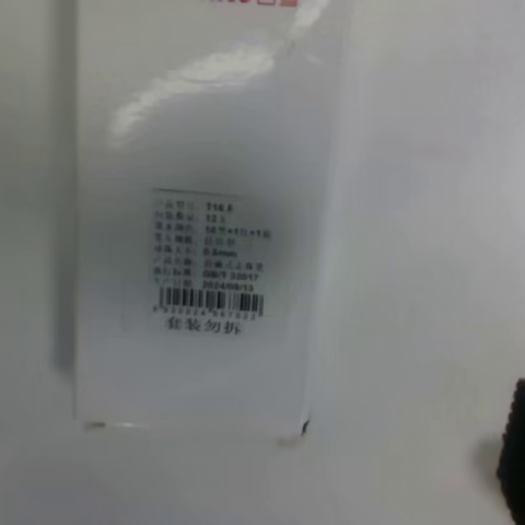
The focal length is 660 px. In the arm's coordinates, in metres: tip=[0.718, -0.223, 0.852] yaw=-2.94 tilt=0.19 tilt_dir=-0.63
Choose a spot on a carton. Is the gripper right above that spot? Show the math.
Carton: at (208, 241)
Going straight down, the gripper lands at: (275, 303)
Offset right in the picture: about -0.020 m
Offset up in the picture: about 0.019 m
Picture right, in the arm's axes = (cos(yaw), sin(yaw)) = (cos(-2.94), sin(-2.94)) = (-0.980, -0.200)
Picture up, in the arm's axes = (-sin(yaw), cos(yaw)) = (0.200, -0.980)
Move = offset right * picture right + offset up * picture up = -0.020 * (-0.980, -0.200) + 0.019 * (0.200, -0.980) = (0.023, -0.015) m
Target = tip + move = (0.718, -0.223) + (0.023, -0.015) = (0.741, -0.238) m
Length of the move = sqrt(0.023^2 + (-0.015)^2) = 0.027 m
Lined up (within 0.02 m)? 0.027 >= 0.02, so no
